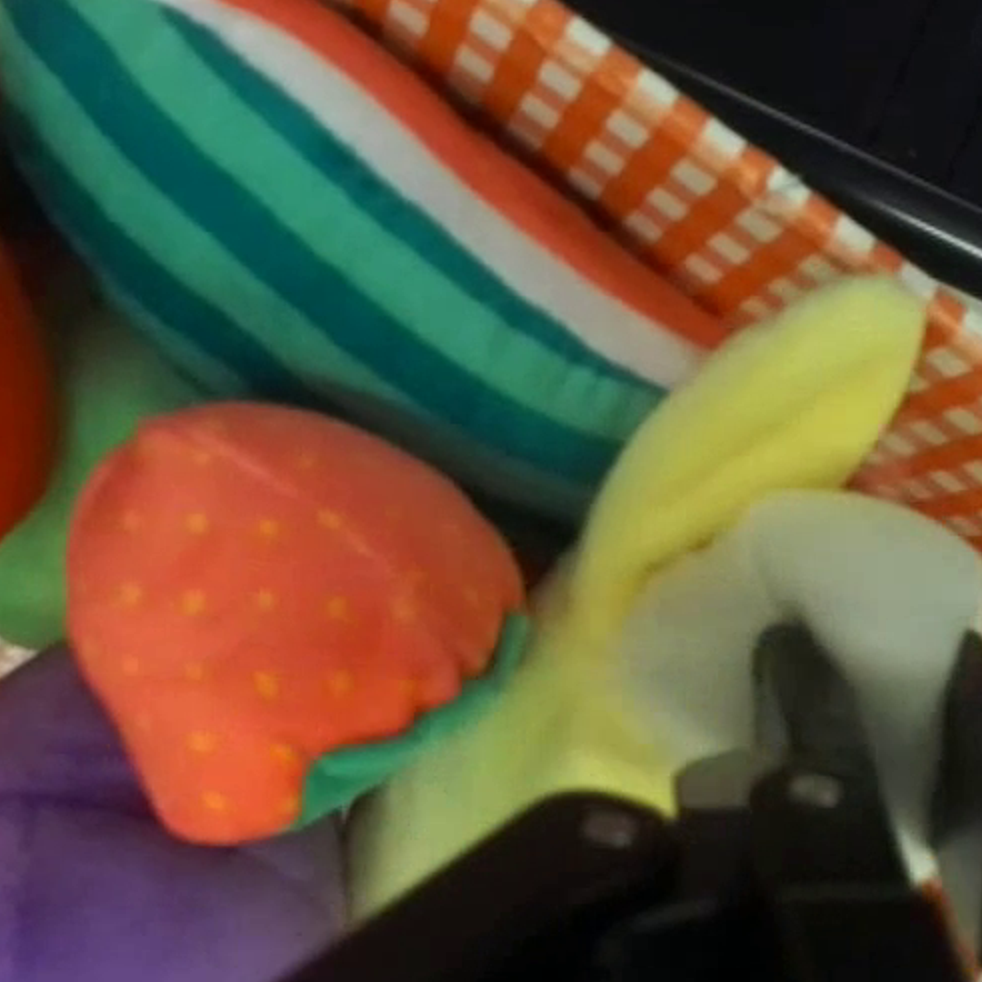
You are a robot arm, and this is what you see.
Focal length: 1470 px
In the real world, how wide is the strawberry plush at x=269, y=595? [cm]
roughly 5.0 cm

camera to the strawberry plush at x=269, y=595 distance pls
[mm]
roughly 169 mm

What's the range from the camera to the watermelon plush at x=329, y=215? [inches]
roughly 7.1 in

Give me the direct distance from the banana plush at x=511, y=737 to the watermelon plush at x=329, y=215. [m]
roughly 0.068 m

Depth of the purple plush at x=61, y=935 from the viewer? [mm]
roughly 171 mm

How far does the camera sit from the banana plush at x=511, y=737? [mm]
roughly 182 mm

